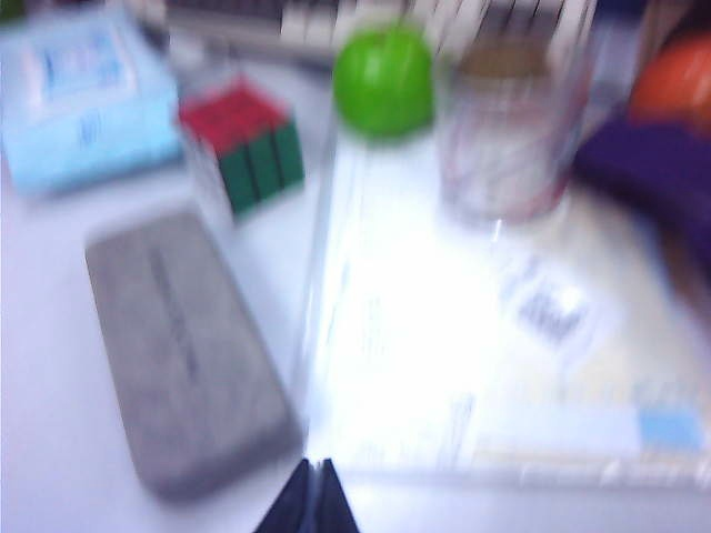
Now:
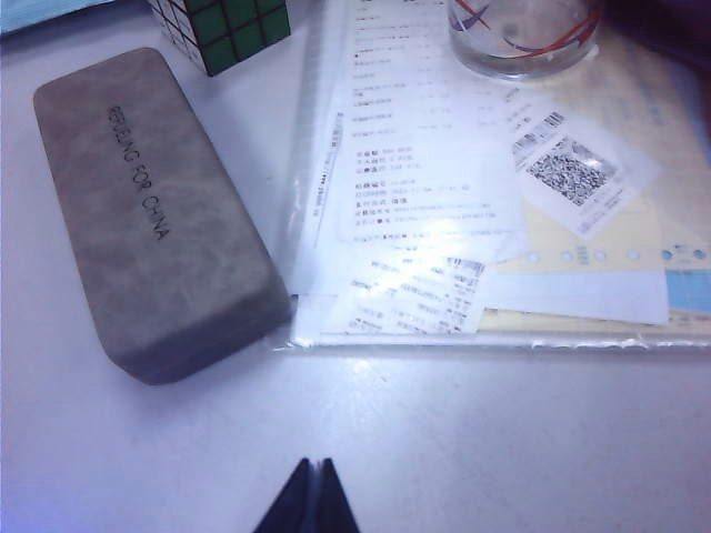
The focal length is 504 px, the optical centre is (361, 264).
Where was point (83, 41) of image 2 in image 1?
[128, 189]
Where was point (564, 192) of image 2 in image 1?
[546, 331]
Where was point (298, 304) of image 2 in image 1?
[309, 429]
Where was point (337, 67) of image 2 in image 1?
[345, 214]
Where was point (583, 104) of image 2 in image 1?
[557, 251]
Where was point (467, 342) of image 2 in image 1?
[462, 471]
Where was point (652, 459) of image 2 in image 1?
out of view
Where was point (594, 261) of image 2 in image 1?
[573, 394]
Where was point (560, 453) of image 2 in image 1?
out of view
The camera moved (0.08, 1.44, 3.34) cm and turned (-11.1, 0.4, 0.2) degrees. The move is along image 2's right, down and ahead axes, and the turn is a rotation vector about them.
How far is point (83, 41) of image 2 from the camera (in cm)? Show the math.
Match in image 1: (128, 189)
Lens distortion: small
Without the rotation = (128, 189) rotated by (11.1, -0.4, -0.2) degrees = (112, 85)
Disparity in y = 85 − 41 = 44 px
Pixels from centre = 85 − 264 = -179 px
Depth = (focal length × move down − pixels from centre × move ahead) ÷ disparity = (504 × 1.44 − (-179) × 3.34) ÷ 44 = (725.76 − (-597.86)) ÷ 44 = 1323.62 ÷ 44 = 30.1 cm
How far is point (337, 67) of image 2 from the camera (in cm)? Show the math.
Match in image 1: (345, 214)
Lens distortion: small
Without the rotation = (345, 214) rotated by (11.1, -0.4, -0.2) degrees = (340, 112)
Disparity in y = 112 − 67 = 45 px
Pixels from centre = 112 − 264 = -152 px
Depth = (focal length × move down − pixels from centre × move ahead) ÷ disparity = (504 × 1.44 − (-152) × 3.34) ÷ 45 = (725.76 − (-507.68)) ÷ 45 = 1233.44 ÷ 45 = 27.4 cm
